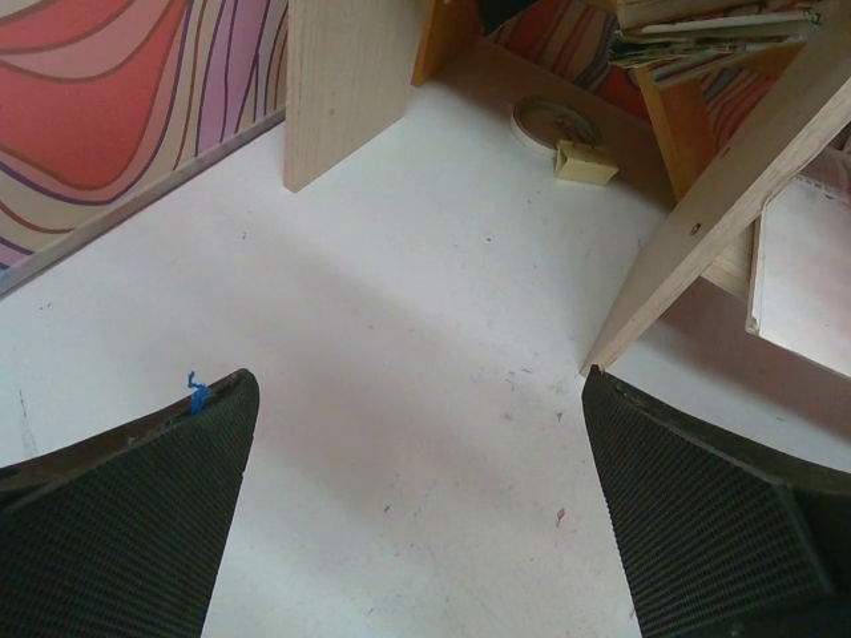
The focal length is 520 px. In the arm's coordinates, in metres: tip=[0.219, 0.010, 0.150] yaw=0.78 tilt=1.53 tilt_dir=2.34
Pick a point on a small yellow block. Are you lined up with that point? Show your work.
Small yellow block: pixel (580, 162)
Where the gripper would land if lowered vertically: (354, 524)
Gap right in the picture ≈ 0.172 m
Gap up in the picture ≈ 0.313 m
Picture right, in the arm's axes = (cos(yaw), sin(yaw)) = (cos(0.78), sin(0.78)) = (0.711, 0.703)
Picture up, in the arm's axes = (-sin(yaw), cos(yaw)) = (-0.703, 0.711)
Move = gap right × picture right + gap up × picture up = 0.172 × (0.711, 0.703) + 0.313 × (-0.703, 0.711) = (-0.098, 0.343) m
New position = tip + move = (0.219, 0.010) + (-0.098, 0.343) = (0.121, 0.353) m
Distance to move = √((-0.098)² + 0.343²) = 0.357 m
Lined up (within 0.02 m)? 0.357 ≥ 0.02, so no
